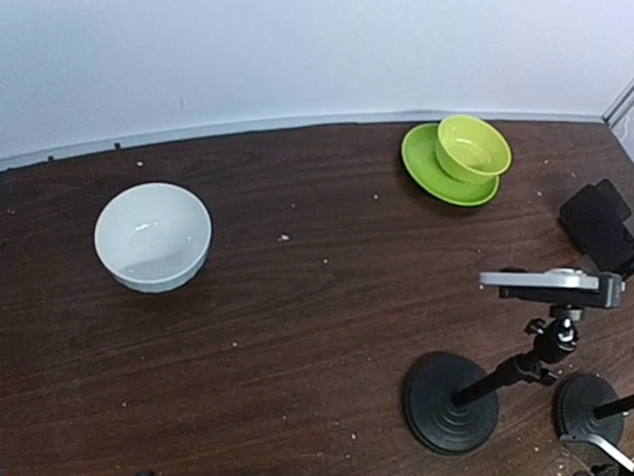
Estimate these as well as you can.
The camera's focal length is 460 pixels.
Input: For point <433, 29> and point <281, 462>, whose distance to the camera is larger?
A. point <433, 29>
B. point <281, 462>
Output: A.
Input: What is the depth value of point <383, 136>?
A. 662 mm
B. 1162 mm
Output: A.
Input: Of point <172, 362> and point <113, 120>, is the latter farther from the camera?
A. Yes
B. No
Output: A.
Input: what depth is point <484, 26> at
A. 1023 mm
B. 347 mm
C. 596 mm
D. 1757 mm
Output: C.
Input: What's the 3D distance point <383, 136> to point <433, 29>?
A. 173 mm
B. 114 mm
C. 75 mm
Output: A.
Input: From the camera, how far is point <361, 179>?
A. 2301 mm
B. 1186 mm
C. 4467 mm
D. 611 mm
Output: D.
